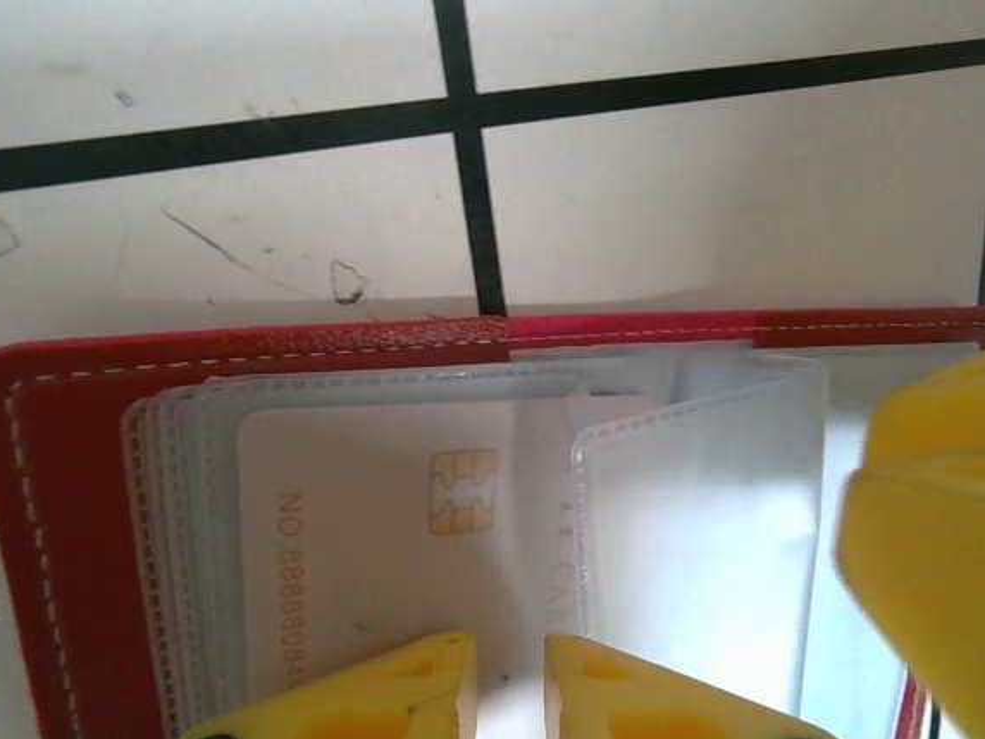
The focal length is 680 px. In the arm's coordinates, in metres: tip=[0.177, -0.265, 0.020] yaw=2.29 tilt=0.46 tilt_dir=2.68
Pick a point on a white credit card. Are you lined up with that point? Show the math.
White credit card: pixel (398, 524)
Spot straight below the gripper: (507, 659)
Gap right in the image ≈ -0.014 m
Gap up in the image ≈ 0.022 m
Image right, in the arm's axes = (cos(yaw), sin(yaw)) = (cos(2.29), sin(2.29)) = (-0.659, 0.752)
Image up, in the arm's axes = (-sin(yaw), cos(yaw)) = (-0.752, -0.659)
Move = gap right * image right + gap up * image up = -0.014 * (-0.659, 0.752) + 0.022 * (-0.752, -0.659) = (-0.007, -0.025) m
New position = tip + move = (0.177, -0.265) + (-0.007, -0.025) = (0.170, -0.290) m
Length of the move = sqrt((-0.007)^2 + (-0.025)^2) = 0.026 m
Lined up (within 0.02 m)? 0.026 >= 0.02, so no
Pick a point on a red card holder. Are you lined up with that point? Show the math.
Red card holder: pixel (47, 400)
Spot straight below the gripper: (507, 659)
Gap right in the image ≈ -0.050 m
Gap up in the image ≈ 0.041 m
Image right, in the arm's axes = (cos(yaw), sin(yaw)) = (cos(2.29), sin(2.29)) = (-0.659, 0.752)
Image up, in the arm's axes = (-sin(yaw), cos(yaw)) = (-0.752, -0.659)
Move = gap right * image right + gap up * image up = -0.050 * (-0.659, 0.752) + 0.041 * (-0.752, -0.659) = (0.002, -0.065) m
New position = tip + move = (0.177, -0.265) + (0.002, -0.065) = (0.179, -0.330) m
Length of the move = sqrt(0.002^2 + (-0.065)^2) = 0.065 m
Lined up (within 0.02 m)? 0.065 >= 0.02, so no
